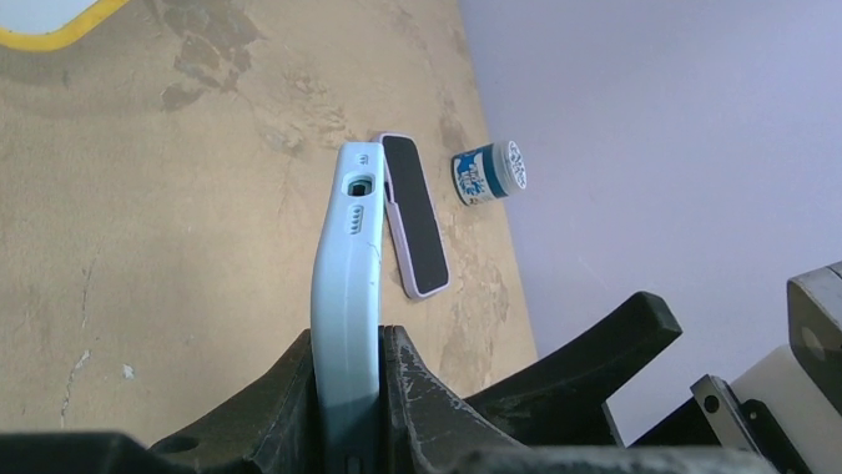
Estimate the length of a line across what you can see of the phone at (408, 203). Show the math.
Real span ≈ 15.1 cm
Edges: (392, 132), (430, 294)
Apparent span = √((430 − 392)² + (294 − 132)²) = 166 px
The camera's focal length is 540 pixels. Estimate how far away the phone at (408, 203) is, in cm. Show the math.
Distance from the camera = focal length × real span / apparent span = 540 × 15.1 / 166 = 49.1 cm
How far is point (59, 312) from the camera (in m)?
0.219
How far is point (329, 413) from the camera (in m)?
0.098
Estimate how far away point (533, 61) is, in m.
0.779
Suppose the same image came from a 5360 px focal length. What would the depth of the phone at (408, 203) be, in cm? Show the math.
Distance from the camera = focal length × real span / apparent span = 5360 × 15.1 / 166 = 487.6 cm
